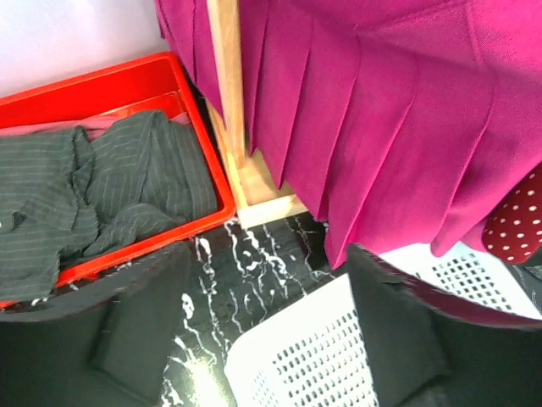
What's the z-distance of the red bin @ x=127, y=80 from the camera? About 519 millimeters
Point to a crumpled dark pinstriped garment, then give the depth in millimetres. x=102, y=186, 473 millimeters
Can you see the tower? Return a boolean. False
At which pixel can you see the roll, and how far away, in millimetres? I don't see the roll anywhere in the frame.
